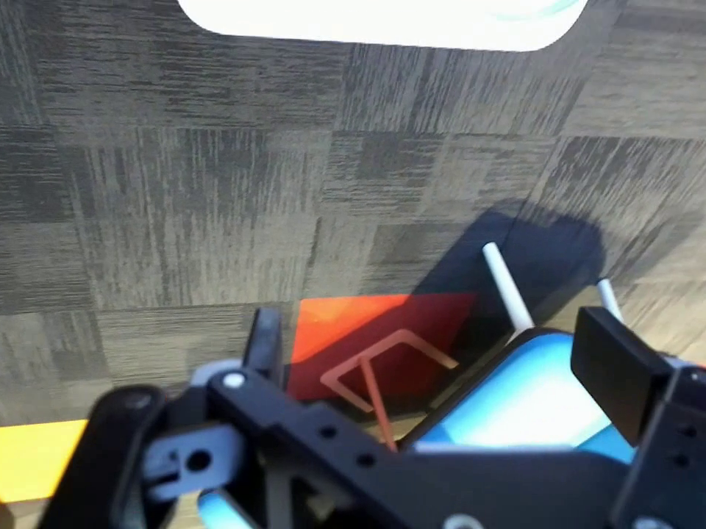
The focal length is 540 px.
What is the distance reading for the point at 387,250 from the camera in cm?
166.4

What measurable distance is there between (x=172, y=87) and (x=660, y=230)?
5.562 ft

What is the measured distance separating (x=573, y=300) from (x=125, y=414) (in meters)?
2.250

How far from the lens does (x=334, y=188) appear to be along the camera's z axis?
4.703 feet

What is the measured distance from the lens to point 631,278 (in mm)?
2134

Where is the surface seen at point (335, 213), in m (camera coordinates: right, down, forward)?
(-0.049, -0.142, 1.500)

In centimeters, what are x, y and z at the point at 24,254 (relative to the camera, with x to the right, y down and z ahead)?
(-83.1, -2.5, 132.3)

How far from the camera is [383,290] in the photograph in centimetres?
179.7

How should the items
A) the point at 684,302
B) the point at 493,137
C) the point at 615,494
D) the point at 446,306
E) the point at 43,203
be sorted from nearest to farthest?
1. the point at 615,494
2. the point at 43,203
3. the point at 493,137
4. the point at 446,306
5. the point at 684,302

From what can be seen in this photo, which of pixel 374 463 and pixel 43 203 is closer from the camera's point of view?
pixel 374 463

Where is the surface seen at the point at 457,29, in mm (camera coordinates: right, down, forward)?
(94, -215, 499)

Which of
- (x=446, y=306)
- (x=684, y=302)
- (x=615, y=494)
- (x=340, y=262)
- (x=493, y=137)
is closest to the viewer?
(x=615, y=494)

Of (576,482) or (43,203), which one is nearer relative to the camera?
(576,482)

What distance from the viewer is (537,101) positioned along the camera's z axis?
1403mm

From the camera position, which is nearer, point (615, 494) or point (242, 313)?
point (615, 494)

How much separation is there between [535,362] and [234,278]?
893mm

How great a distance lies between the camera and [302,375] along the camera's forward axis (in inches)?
79.90

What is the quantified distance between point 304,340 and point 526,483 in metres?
1.814

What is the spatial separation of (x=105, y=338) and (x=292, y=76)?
99.0 centimetres

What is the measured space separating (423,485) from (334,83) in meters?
1.222

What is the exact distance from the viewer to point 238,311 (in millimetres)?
1677

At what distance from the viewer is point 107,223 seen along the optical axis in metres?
1.325

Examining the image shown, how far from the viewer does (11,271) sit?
135.0 centimetres
